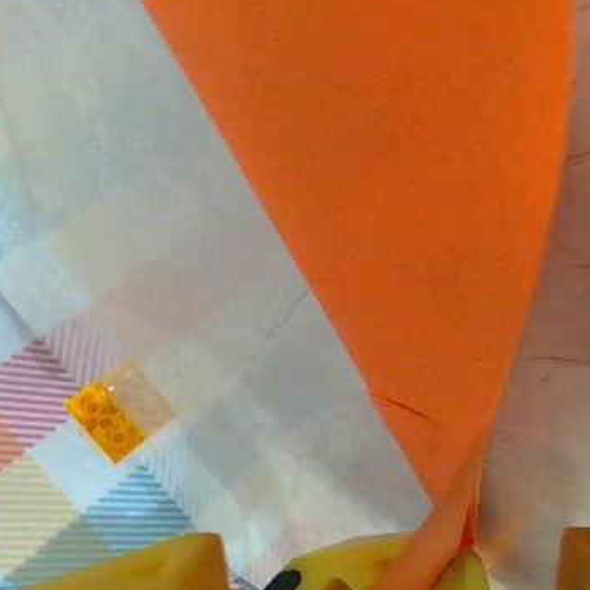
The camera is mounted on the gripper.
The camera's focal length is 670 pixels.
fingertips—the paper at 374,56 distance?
7.3 centimetres.
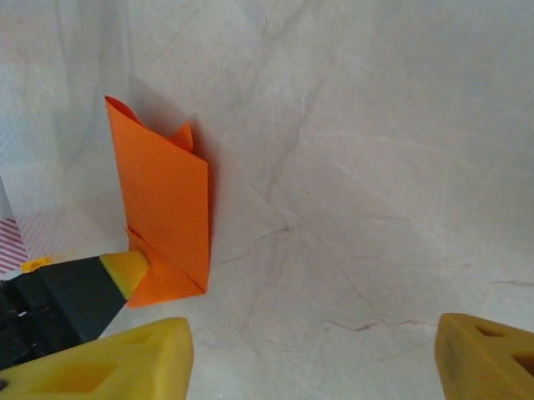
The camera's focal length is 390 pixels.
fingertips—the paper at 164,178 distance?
16.1 centimetres.
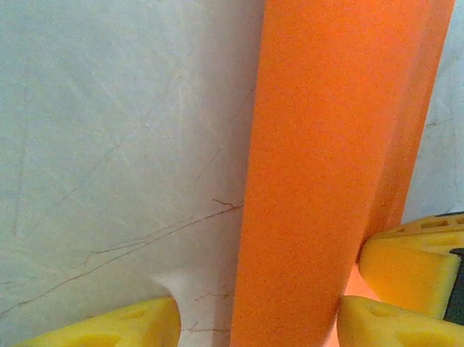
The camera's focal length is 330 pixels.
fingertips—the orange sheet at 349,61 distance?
6.9 centimetres.
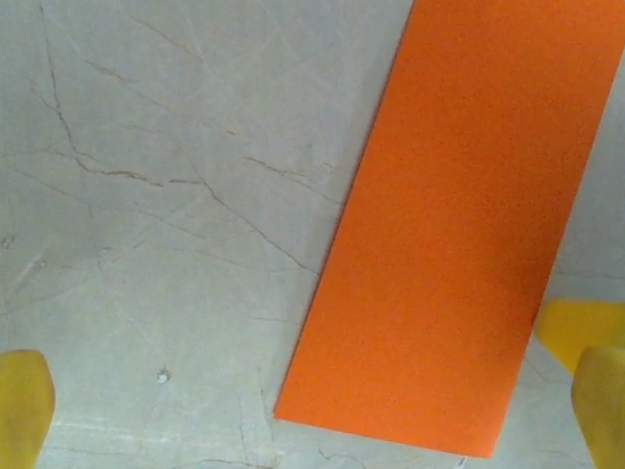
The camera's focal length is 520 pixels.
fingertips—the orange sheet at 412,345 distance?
11.8 centimetres.
